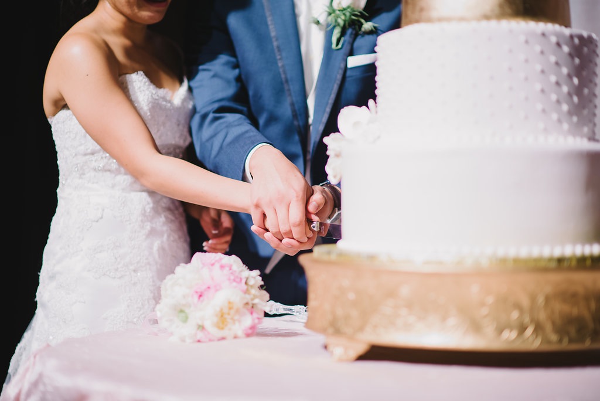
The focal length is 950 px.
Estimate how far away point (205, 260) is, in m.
1.473
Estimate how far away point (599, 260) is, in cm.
123.9
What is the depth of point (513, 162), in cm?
125.8
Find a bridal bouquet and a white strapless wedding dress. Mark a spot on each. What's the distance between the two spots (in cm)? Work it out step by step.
Bridal bouquet: at (211, 300), depth ≈ 142.5 cm
White strapless wedding dress: at (108, 227), depth ≈ 187.9 cm
Offset across the image ≈ 26.3 cm
Depth offset = 187.9 - 142.5 = 45.4 cm
Total distance = √(offset across the image² + depth offset²) = √(26.3² + 45.4²) = 52.5 cm
